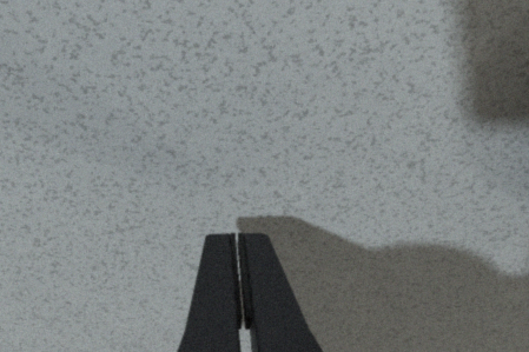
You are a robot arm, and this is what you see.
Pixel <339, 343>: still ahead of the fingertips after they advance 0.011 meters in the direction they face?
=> Yes
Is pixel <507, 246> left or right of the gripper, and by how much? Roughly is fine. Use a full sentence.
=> Laterally, pixel <507, 246> lies away from the gripper tips by 0.09 meters to the right.
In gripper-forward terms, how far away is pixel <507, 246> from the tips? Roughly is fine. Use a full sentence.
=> The along-axis distance from the fingertips to pixel <507, 246> works out to 0.02 meters.
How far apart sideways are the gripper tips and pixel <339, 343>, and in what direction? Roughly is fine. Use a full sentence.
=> I need to move sideways to line up with pixel <339, 343>, and the move is 0.05 meters to the right.
